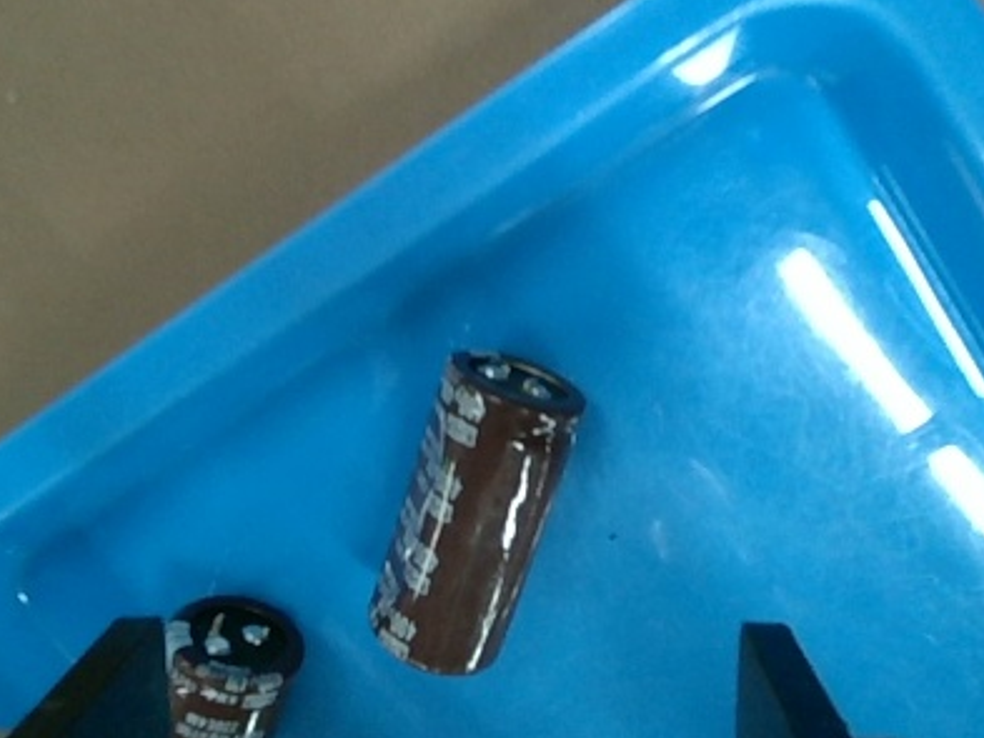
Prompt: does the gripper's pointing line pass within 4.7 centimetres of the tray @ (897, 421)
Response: no

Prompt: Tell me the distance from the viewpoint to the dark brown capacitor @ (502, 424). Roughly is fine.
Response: about 18 centimetres

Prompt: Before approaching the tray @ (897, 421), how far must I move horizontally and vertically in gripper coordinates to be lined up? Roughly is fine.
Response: right by 9 centimetres, up by 3 centimetres

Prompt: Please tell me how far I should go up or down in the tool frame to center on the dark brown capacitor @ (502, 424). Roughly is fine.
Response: up by 4 centimetres

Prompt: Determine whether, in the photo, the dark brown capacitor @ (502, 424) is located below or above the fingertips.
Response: above

